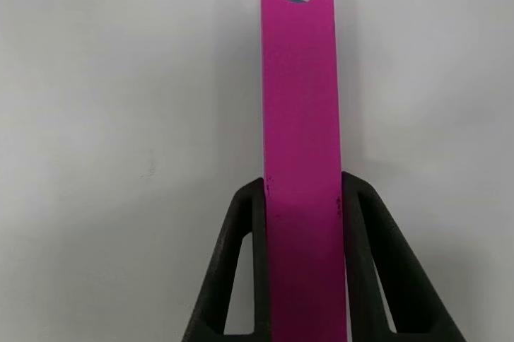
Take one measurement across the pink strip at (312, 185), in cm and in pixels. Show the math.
Physical span ≈ 2.0 cm
Edge pixels: (263, 188), (341, 184)
Apparent span = √((341 − 263)² + (188 − 184)²) = 78 px
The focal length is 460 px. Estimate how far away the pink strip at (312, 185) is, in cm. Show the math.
Distance from the camera = focal length × physical span ÷ apparent span = 460 × 2.0 ÷ 78 = 11.8 cm
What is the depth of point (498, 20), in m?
0.142
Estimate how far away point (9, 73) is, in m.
0.135
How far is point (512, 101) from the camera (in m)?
0.138
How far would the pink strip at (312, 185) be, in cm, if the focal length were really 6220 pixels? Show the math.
Distance from the camera = focal length × physical span ÷ apparent span = 6220 × 2.0 ÷ 78 = 159.5 cm
